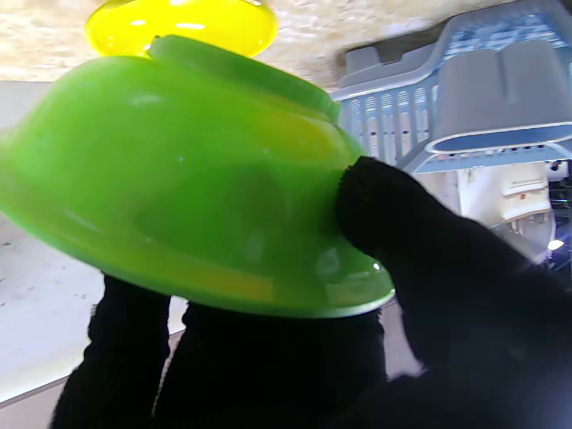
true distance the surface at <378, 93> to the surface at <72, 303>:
52.1cm.
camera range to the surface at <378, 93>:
44.8cm.
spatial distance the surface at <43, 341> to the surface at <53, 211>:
48.1cm.
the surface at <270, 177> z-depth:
8.7cm.
